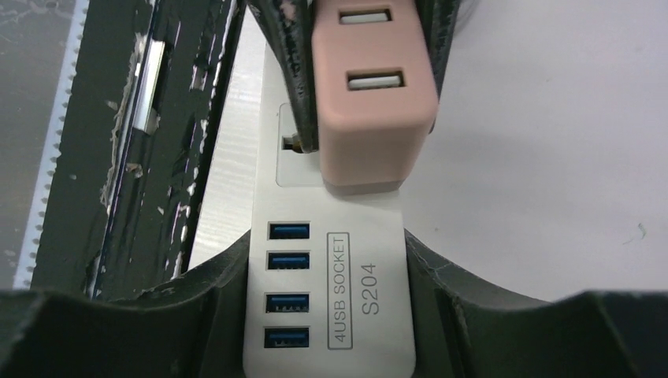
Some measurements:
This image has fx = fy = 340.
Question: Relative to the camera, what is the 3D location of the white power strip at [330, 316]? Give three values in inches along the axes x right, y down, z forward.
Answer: (0.0, 1.4, 3.9)

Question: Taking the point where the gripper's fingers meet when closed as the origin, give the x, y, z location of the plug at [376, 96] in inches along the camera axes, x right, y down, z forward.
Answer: (0.4, -1.4, -3.1)

